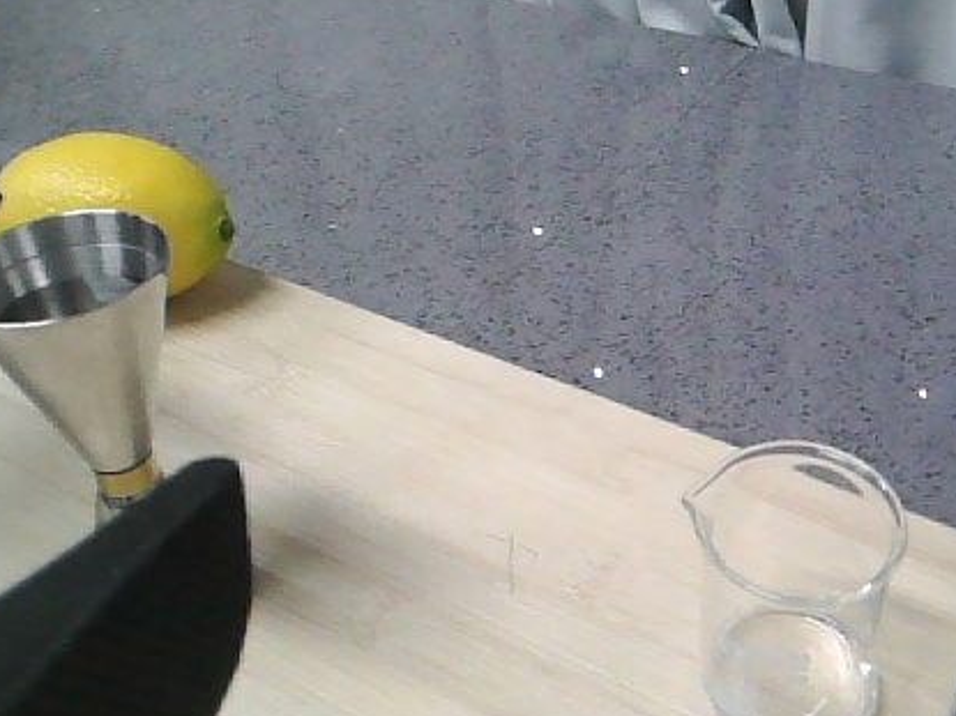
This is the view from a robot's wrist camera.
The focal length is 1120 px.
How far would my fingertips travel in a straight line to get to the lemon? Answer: approx. 34.7 cm
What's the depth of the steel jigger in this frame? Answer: approx. 26.4 cm
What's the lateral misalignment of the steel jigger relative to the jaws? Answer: left by 13.3 cm
